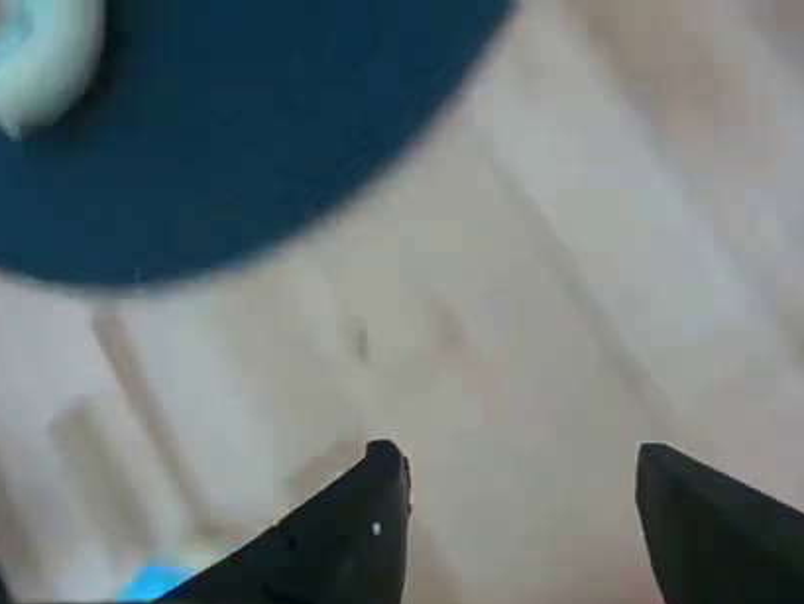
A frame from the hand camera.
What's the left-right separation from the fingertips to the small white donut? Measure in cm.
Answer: 18.9 to the left
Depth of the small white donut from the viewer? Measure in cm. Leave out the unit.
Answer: 24.6
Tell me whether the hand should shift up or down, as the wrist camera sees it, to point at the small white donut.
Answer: up
